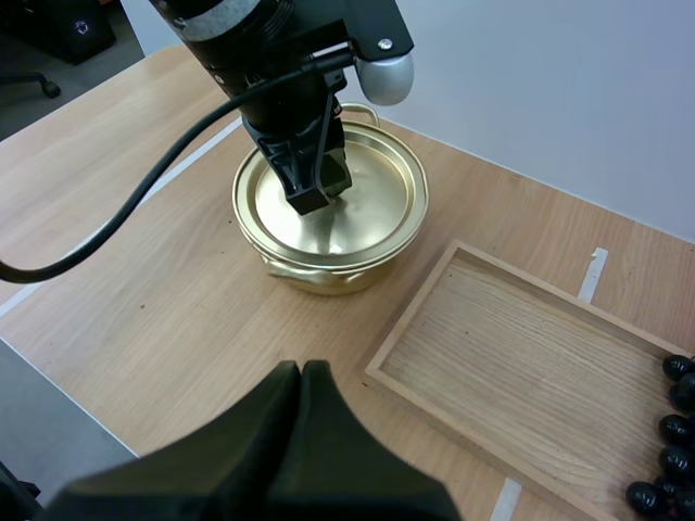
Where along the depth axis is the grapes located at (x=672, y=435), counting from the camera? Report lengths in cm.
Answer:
About 29.8 centimeters.
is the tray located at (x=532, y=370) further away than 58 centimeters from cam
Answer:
No
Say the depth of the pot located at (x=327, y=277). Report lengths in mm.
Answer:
It's 308 millimeters away.
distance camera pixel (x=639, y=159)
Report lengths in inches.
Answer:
15.7 inches.
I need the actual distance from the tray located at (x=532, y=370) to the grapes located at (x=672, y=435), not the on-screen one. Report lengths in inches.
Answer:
They're about 3.9 inches apart.
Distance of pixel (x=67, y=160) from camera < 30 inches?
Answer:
Yes
